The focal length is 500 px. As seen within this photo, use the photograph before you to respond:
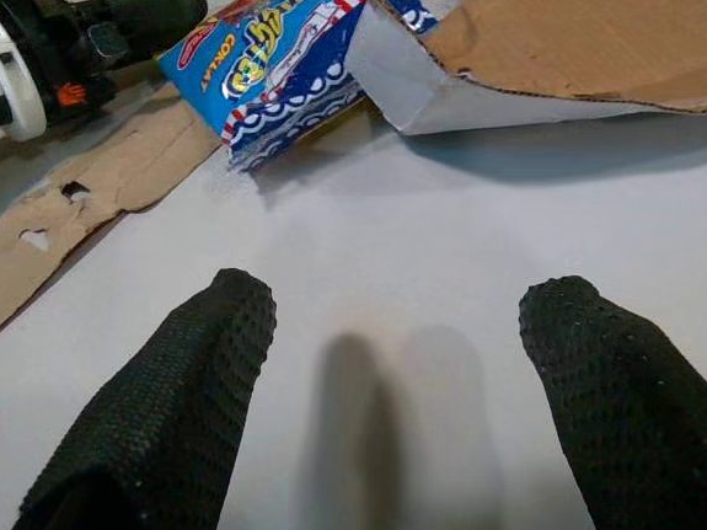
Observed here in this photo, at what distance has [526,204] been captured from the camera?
16.5cm

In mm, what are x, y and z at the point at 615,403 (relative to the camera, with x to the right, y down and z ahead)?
(36, 19, 69)

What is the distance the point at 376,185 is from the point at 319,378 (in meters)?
0.08

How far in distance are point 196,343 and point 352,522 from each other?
0.07 meters

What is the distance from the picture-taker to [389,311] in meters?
0.15

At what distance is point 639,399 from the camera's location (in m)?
0.06

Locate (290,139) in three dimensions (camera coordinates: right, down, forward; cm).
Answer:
(-2.5, -4.9, 19.4)

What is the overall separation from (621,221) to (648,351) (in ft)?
0.32

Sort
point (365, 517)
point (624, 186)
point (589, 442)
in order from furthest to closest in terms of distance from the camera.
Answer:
point (624, 186), point (365, 517), point (589, 442)

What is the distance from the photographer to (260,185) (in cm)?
20.3

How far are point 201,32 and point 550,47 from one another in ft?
0.49

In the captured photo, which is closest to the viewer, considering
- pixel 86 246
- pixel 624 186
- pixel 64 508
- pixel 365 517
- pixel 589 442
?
pixel 64 508

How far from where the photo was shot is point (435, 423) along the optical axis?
125 millimetres

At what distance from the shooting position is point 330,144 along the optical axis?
0.687ft

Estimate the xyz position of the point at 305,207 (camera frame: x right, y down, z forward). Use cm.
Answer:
(-1.8, -2.2, 18.8)

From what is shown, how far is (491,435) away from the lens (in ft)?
0.40

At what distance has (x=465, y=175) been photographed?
0.18 meters

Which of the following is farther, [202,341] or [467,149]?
[467,149]

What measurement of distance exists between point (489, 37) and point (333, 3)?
77 mm

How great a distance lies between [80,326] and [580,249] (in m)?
0.17

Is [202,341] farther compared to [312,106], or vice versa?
[312,106]

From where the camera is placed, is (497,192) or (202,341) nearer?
(202,341)

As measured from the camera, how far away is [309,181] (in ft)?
0.65
